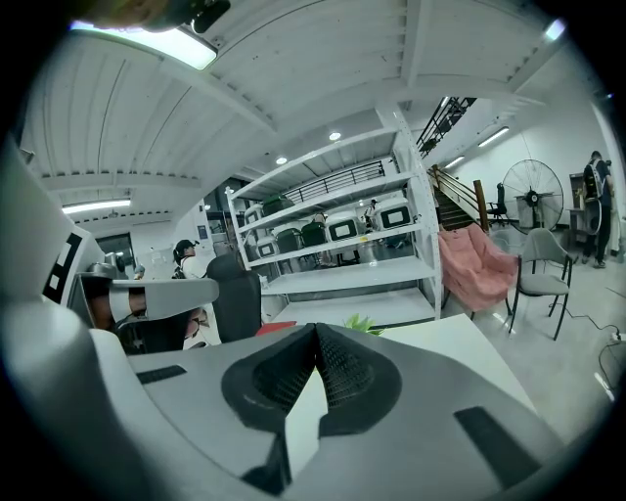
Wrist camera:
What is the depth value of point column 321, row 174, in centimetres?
173.7 centimetres, roughly.
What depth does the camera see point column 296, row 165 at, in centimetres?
That's 130.5 centimetres.
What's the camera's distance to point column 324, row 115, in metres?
1.565 metres, roughly.
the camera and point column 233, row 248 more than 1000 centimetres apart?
nope
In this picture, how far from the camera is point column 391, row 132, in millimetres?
Looks like 960 millimetres.
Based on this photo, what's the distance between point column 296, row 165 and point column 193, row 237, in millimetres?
Around 4114 millimetres, point to point.
